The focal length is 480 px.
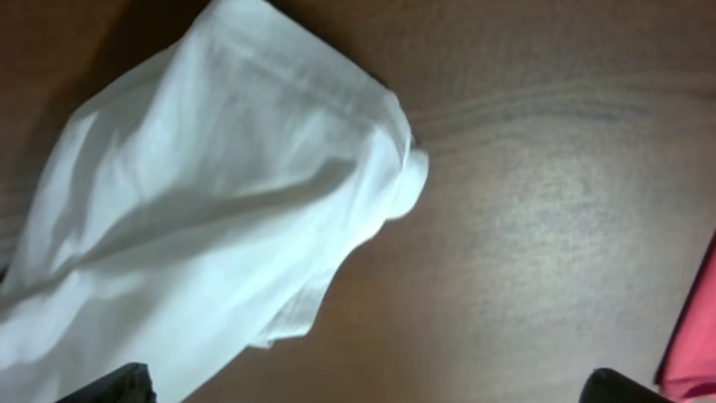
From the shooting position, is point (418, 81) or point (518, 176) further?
point (518, 176)

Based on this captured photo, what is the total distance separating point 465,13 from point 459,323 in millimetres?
175

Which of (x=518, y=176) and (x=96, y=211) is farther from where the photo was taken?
(x=518, y=176)

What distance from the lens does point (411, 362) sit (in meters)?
0.298

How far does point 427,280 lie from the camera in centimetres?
26.8

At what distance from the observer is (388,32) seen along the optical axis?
0.664 feet

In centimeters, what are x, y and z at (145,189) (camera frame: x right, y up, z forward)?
(-9.2, 0.5, 20.9)

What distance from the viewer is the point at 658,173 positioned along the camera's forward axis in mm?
246

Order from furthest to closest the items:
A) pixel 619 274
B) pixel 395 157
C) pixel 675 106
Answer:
pixel 619 274
pixel 675 106
pixel 395 157

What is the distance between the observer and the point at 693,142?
0.238m

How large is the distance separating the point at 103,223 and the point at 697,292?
13.19 inches

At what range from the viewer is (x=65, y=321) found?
0.233 m

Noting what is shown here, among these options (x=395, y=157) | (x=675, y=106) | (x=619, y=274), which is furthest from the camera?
(x=619, y=274)

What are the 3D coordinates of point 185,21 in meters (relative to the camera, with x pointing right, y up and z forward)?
(-0.069, 0.073, 0.195)

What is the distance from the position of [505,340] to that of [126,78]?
25.3 cm

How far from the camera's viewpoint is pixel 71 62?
0.199 metres

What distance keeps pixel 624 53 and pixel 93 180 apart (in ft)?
0.795

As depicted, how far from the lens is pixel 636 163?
24.2cm

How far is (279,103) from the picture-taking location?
19.5 cm

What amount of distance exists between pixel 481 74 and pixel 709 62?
0.109 m

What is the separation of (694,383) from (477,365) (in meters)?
0.159

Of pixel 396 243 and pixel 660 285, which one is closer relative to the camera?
pixel 396 243

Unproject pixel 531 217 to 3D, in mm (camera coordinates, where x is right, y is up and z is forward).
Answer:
(93, -9, 253)
